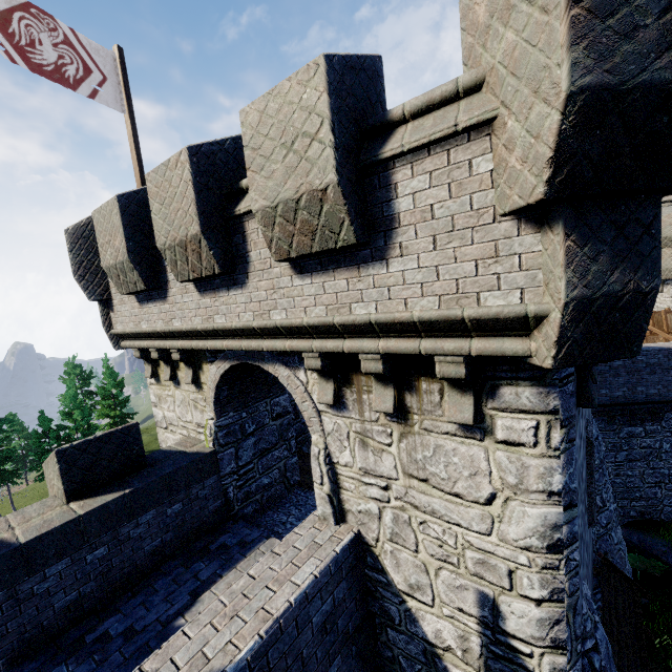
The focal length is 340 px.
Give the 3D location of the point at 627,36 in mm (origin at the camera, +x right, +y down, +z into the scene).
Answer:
(1855, -1908, 2139)

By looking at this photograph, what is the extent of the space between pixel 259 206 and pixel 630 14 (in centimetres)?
343

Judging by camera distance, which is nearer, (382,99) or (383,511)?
(382,99)

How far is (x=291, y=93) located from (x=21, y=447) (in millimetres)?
62264

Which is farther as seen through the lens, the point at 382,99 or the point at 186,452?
the point at 186,452

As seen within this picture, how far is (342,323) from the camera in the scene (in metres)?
4.19

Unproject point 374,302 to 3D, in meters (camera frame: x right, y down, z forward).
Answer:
(0.45, -0.39, 3.91)

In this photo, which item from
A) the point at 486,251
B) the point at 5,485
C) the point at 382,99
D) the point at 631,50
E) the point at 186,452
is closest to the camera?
the point at 631,50

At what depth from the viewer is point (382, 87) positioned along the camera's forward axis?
13.4ft

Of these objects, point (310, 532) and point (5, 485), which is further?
point (5, 485)

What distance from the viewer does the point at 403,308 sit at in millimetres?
3697

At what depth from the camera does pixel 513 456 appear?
3.72m

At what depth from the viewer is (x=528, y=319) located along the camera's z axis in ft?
9.77

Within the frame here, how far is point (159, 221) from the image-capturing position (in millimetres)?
5504

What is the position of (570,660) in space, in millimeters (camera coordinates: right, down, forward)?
(2730, 3780, 3908)

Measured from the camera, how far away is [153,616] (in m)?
5.36

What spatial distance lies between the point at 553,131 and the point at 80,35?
1040cm

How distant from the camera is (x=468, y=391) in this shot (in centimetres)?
379

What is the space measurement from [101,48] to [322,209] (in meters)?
8.78

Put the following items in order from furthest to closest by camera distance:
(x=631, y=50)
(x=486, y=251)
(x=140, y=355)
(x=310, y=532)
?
1. (x=140, y=355)
2. (x=310, y=532)
3. (x=486, y=251)
4. (x=631, y=50)

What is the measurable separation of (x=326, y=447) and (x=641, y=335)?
165 inches

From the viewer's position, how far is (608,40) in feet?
6.98

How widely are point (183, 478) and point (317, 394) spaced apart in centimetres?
379
